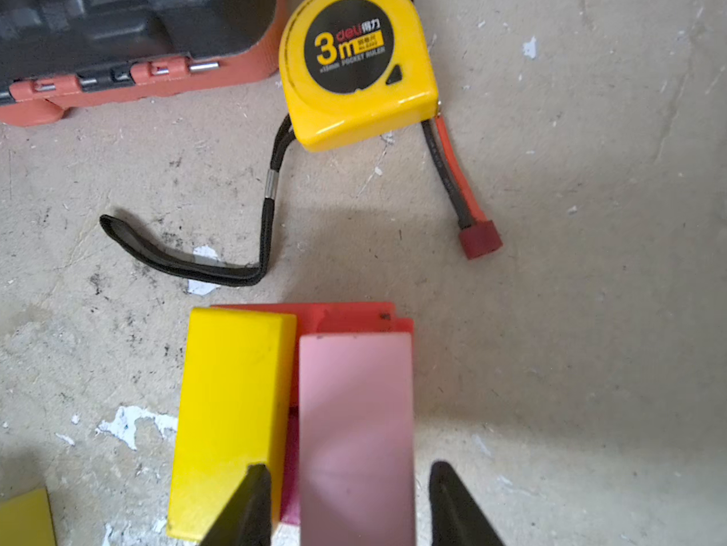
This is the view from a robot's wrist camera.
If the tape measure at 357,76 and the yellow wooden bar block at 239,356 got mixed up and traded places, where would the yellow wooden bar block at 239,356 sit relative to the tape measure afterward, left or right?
right
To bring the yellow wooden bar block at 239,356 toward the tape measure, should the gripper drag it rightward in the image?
yes
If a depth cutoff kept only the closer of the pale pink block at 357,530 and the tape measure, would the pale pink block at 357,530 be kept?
yes
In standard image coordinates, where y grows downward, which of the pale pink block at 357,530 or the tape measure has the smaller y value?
the tape measure
